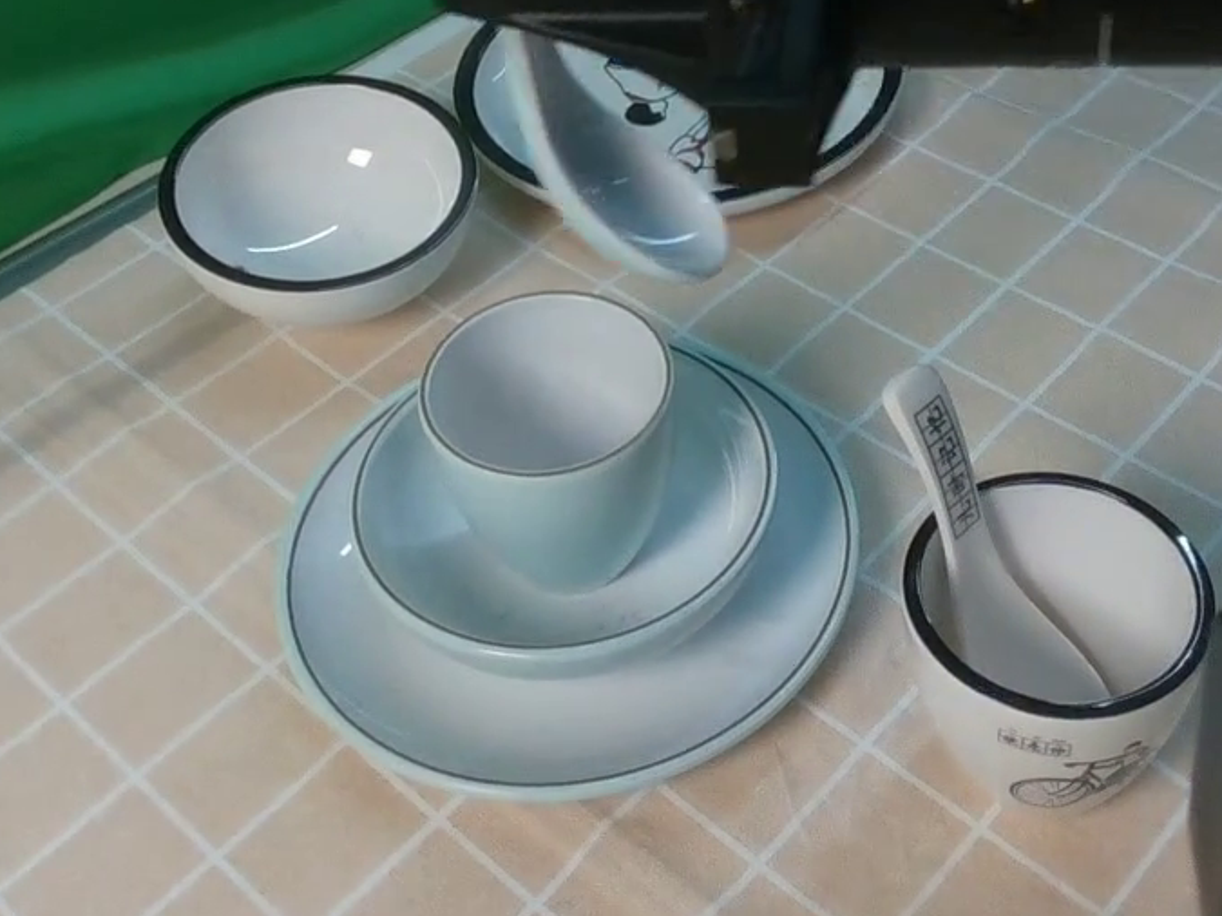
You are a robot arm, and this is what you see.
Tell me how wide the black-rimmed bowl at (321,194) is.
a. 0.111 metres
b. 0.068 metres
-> a. 0.111 metres
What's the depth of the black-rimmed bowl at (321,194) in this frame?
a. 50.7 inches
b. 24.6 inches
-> b. 24.6 inches
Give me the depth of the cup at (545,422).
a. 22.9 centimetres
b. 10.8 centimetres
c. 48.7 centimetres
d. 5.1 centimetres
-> c. 48.7 centimetres
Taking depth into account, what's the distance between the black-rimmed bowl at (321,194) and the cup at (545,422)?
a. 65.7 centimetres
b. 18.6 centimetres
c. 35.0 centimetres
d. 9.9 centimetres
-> b. 18.6 centimetres
